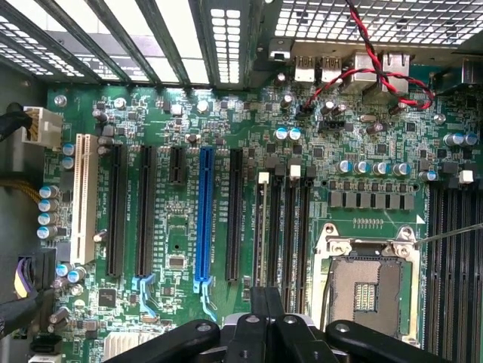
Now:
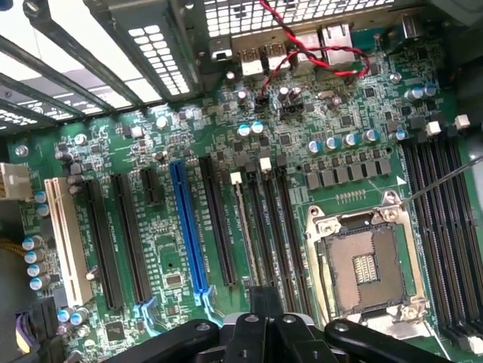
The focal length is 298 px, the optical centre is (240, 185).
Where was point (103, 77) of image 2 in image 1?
[165, 49]
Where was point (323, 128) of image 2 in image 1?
[357, 150]
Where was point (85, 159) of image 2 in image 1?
[119, 124]
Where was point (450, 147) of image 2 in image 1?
[476, 200]
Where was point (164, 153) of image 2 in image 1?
[198, 136]
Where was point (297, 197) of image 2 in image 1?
[316, 211]
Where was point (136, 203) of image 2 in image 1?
[158, 178]
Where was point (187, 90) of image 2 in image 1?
[236, 81]
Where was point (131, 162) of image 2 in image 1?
[163, 138]
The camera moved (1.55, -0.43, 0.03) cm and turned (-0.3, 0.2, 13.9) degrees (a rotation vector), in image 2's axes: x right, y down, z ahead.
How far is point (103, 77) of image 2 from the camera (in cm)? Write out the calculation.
In image 1: (165, 49)
Lens distortion: small
Corrected for the turn = (165, 49) rotated by (0.3, -0.2, -13.9) degrees = (133, 69)
Disparity in x = 133 - 103 = 30 px
Pixels from centre = 133 - 240 = -107 px
Depth = (focal length * move right - pixels from centre * move ahead) / disparity = (298 * 1.55 - (-107) * 0.03) / 30 = (461.9 - (-3.21)) / 30 = 465.11 / 30 = 15.5 cm
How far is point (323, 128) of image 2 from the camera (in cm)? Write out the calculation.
In image 1: (357, 150)
Lens distortion: small
Corrected for the turn = (357, 150) rotated by (0.3, -0.2, -13.9) degrees = (344, 122)
Disparity in x = 344 - 323 = 21 px
Pixels from centre = 344 - 240 = 104 px
Depth = (focal length * move right - pixels from centre * move ahead) / disparity = (298 * 1.55 - 104 * 0.03) / 21 = (461.9 - 3.12) / 21 = 458.78 / 21 = 21.8 cm
